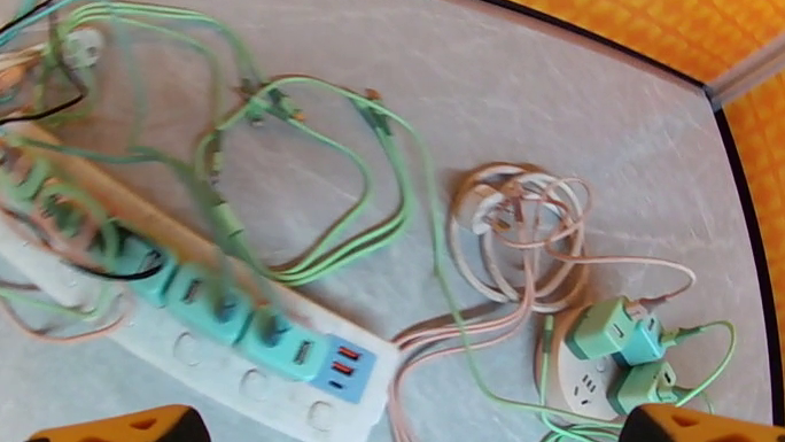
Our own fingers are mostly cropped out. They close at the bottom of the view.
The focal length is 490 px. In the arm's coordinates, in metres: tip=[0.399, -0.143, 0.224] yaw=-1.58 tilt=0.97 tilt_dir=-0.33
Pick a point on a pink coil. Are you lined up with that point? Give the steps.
Pink coil: at (519, 221)
Spot straight below the gripper: (270, 402)
Gap right in the picture ≈ 0.195 m
Gap up in the picture ≈ 0.147 m
Picture right, in the arm's axes = (cos(yaw), sin(yaw)) = (cos(-1.58), sin(-1.58)) = (-0.009, -1.000)
Picture up, in the arm's axes = (-sin(yaw), cos(yaw)) = (1.000, -0.009)
Move = gap right × picture right + gap up × picture up = 0.195 × (-0.009, -1.000) + 0.147 × (1.000, -0.009) = (0.145, -0.196) m
Target = tip + move = (0.399, -0.143) + (0.145, -0.196) = (0.544, -0.339) m
Distance to move = √(0.145² + (-0.196)²) = 0.244 m
Lined up (within 0.02 m)? 0.244 ≥ 0.02, so no
